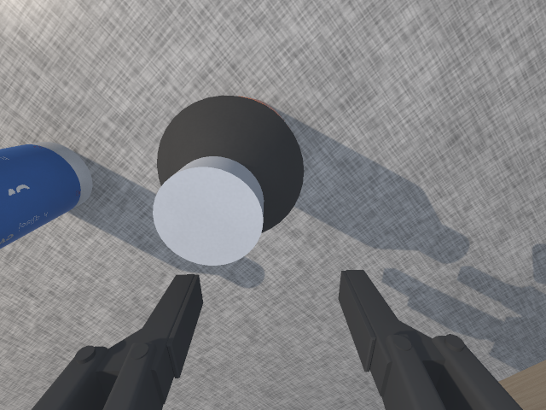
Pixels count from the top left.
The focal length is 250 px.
Which has the larger distance to the camera, the bottle seen at (x=222, y=189) or the surface at (x=328, y=250)?
Answer: the surface at (x=328, y=250)
Estimate depth: the surface at (x=531, y=187).
Answer: 227 mm
Tell me the distance from the viewpoint to the surface at (x=352, y=7).
Answer: 173 mm
I'm trying to figure out if the surface at (x=247, y=122) or the surface at (x=393, y=158) is closer to the camera. Which?
Answer: the surface at (x=247, y=122)
is the camera less than 400 mm away from the surface at (x=414, y=149)
Answer: yes
What's the camera's distance to the surface at (x=495, y=357)?
Answer: 316 mm
distance from the bottle seen at (x=222, y=189) to the surface at (x=414, y=149)?
Answer: 203 mm
